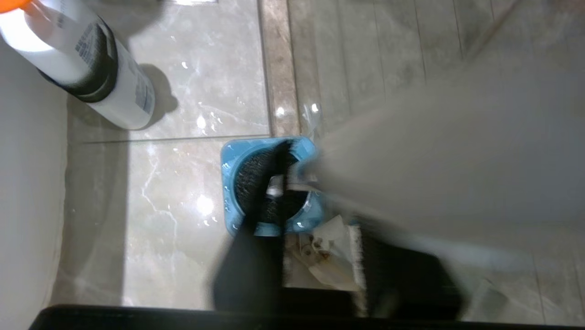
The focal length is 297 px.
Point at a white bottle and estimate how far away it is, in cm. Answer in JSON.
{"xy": [86, 64], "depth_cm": 28.0}
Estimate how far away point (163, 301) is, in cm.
43.5
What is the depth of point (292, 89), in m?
0.461
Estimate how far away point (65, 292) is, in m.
0.415
